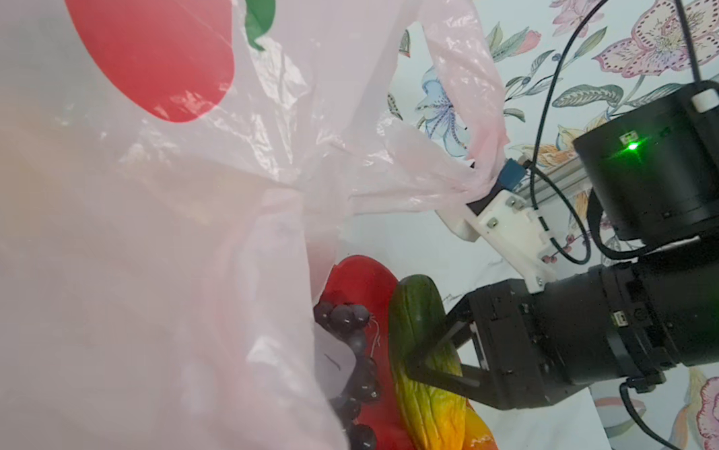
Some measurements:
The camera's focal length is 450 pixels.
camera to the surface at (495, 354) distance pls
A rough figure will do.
approx. 28 cm
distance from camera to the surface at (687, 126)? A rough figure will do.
approx. 23 cm
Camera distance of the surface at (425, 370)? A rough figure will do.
approx. 33 cm
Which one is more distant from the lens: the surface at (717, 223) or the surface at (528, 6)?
the surface at (528, 6)
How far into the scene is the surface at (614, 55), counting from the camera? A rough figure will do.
approx. 67 cm
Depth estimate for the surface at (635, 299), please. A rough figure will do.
approx. 26 cm
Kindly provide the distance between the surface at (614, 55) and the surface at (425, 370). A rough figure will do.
approx. 56 cm
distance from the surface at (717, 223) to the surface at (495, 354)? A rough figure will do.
approx. 12 cm
